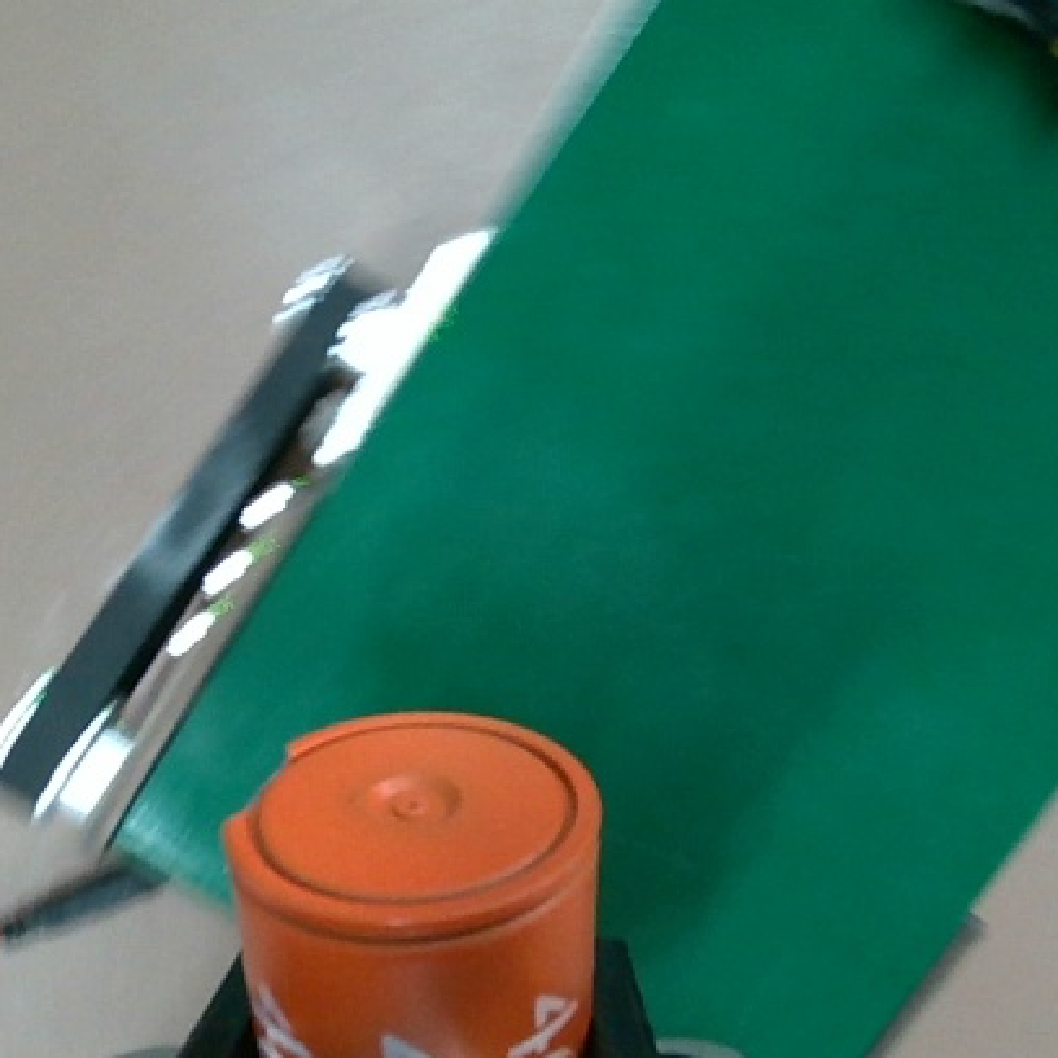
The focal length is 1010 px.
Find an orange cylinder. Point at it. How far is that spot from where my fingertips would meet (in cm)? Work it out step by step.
Where the fingertips would meet: at (435, 995), depth ≈ 16.4 cm
Orange cylinder: at (418, 851), depth ≈ 10.8 cm
Forward = object depth - fingertip depth = 10.8 - 16.4 = -5.6 cm
Right of the fingertips ≈ 0.2 cm
Down from the fingertips ≈ -3.7 cm
Distance = √(forward² + right² + down²) = √((-5.6)² + 0.2² + (-3.7)²) = 6.7 cm
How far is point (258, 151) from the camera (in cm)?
23.3
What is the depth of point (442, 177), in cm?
23.6
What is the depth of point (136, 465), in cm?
24.4
